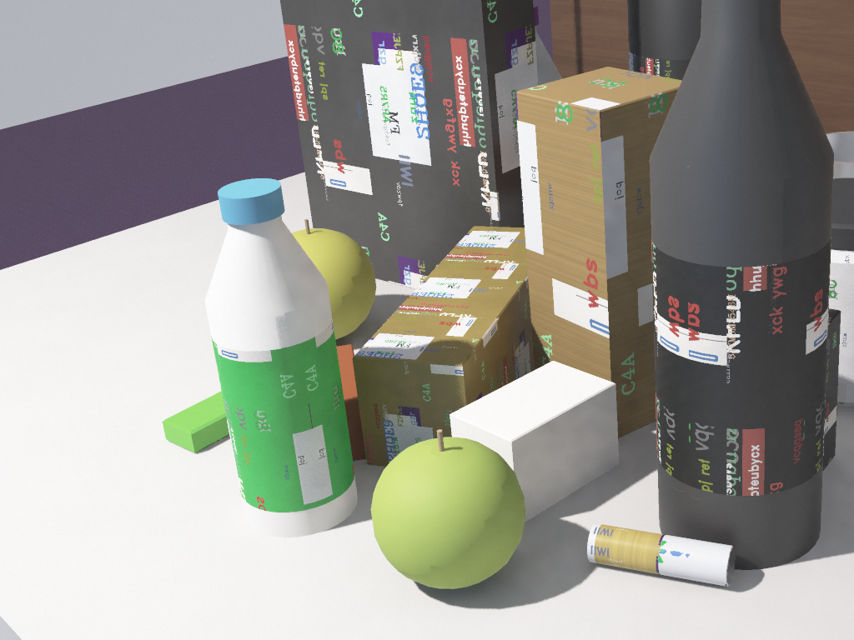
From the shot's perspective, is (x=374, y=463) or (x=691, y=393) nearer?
(x=691, y=393)

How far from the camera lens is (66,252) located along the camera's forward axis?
3.497 feet

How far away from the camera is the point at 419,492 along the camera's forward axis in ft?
1.785

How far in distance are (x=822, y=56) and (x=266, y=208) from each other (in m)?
0.745

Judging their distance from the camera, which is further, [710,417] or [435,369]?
[435,369]

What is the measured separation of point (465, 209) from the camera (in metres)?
0.845

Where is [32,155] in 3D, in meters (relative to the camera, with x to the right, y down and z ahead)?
(-1.481, -0.618, 4.624)

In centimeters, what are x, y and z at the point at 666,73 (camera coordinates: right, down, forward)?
(16.2, -16.7, 83.5)

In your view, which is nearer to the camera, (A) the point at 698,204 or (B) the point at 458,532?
(A) the point at 698,204

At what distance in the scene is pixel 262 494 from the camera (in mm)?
621

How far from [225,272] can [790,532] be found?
287 mm

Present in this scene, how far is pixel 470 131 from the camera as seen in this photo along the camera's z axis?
32.10 inches

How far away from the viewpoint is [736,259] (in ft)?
1.655

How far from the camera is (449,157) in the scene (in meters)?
0.838

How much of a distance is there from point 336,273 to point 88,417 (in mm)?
181

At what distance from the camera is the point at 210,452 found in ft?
2.350

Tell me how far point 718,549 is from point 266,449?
0.722ft

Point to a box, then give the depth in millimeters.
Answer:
(594,227), 639 millimeters
